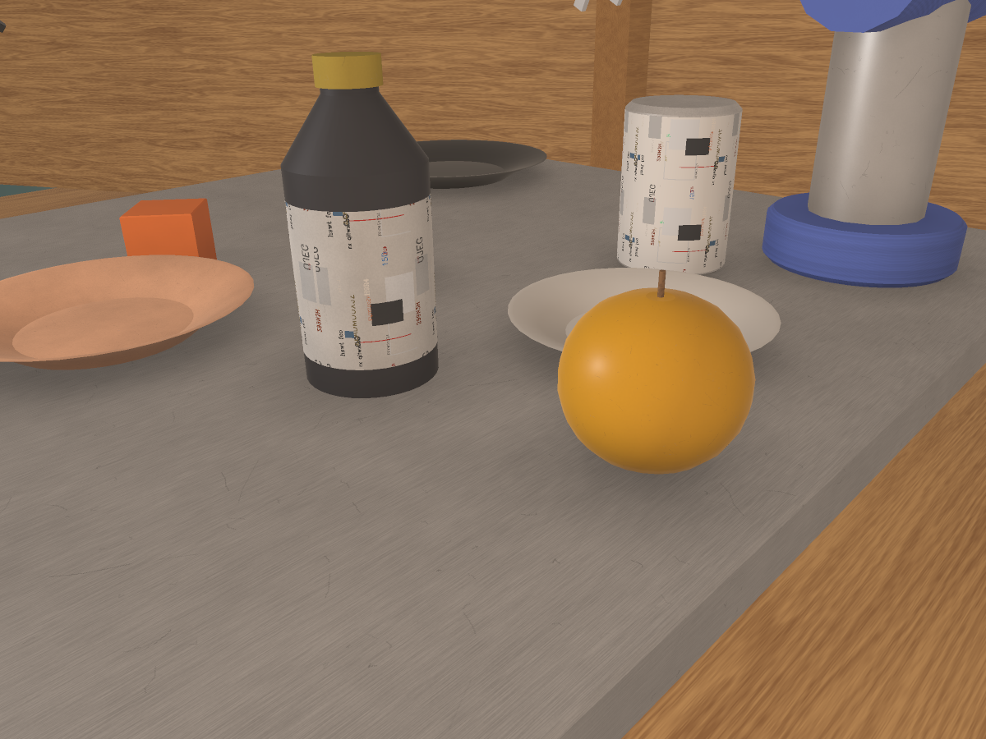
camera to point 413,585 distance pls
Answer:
26.3 centimeters
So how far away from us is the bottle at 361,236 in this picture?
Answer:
35.2 centimeters
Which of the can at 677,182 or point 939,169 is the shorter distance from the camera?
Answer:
the can at 677,182
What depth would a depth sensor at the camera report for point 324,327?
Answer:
37.4 centimeters
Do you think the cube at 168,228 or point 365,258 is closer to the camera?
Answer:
point 365,258
